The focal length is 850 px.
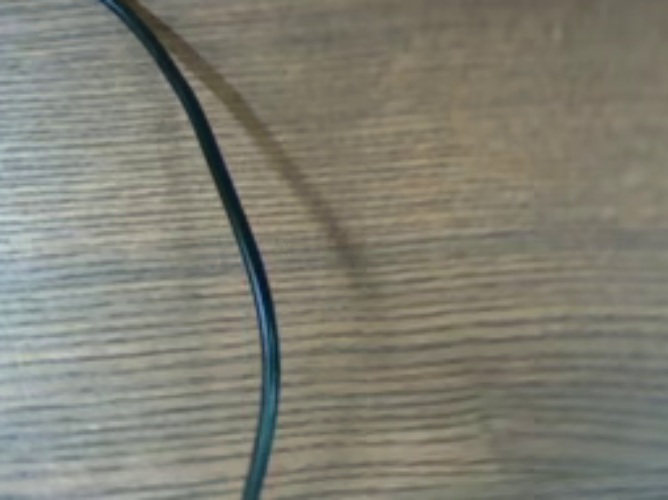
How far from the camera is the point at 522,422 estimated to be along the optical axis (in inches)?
7.43

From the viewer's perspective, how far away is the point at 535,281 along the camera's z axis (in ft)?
0.615

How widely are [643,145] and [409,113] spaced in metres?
0.052

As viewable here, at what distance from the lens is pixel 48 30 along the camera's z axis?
189 millimetres

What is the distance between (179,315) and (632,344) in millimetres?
100

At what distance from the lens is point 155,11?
18.8 centimetres

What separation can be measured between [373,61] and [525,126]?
3.7 centimetres

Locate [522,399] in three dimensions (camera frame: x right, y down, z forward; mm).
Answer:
(42, 33, 189)

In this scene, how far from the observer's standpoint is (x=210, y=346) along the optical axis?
0.626ft

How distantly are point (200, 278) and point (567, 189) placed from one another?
83mm

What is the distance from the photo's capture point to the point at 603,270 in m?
0.187

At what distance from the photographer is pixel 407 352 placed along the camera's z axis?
0.620 feet

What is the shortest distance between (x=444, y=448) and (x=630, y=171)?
0.242ft

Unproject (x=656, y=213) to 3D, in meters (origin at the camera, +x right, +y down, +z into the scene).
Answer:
(0.072, -0.008, 0.186)

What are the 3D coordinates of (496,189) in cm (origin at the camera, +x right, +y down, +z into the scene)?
(3.6, -1.4, 18.7)

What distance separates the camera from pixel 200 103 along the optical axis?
188 millimetres

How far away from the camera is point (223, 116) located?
7.42 inches

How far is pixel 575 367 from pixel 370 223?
0.055 metres
